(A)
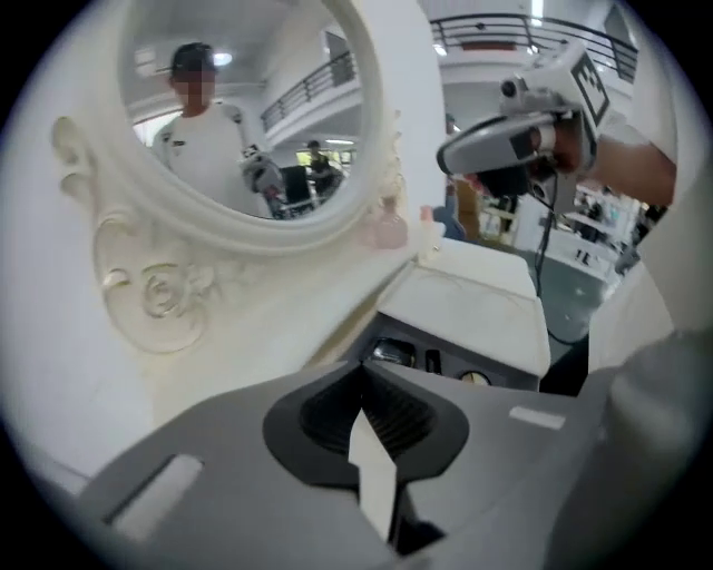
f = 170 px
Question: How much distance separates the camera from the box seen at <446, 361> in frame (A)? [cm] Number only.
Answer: 22.0

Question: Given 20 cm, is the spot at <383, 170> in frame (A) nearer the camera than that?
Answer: no

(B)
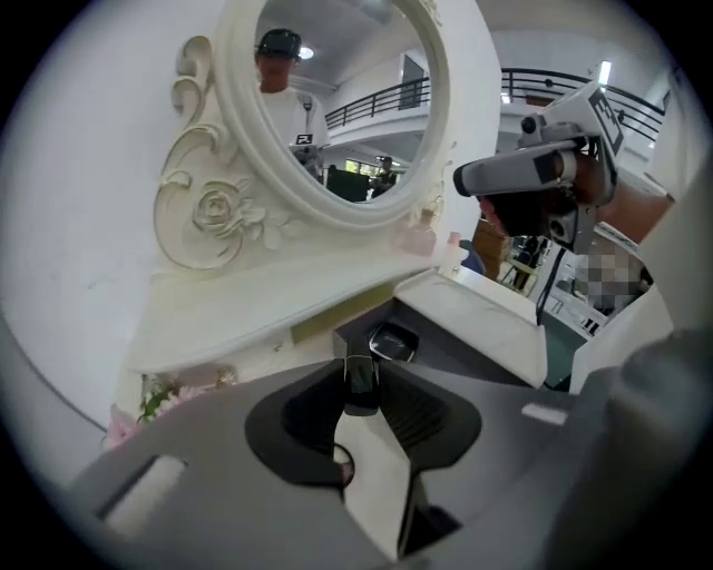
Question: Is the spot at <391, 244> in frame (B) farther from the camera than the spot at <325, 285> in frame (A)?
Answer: yes

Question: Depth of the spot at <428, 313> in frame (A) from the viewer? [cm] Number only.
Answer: 22.3

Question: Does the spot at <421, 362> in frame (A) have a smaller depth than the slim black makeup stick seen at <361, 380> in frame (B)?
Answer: no

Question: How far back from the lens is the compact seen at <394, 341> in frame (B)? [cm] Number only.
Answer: 24.6

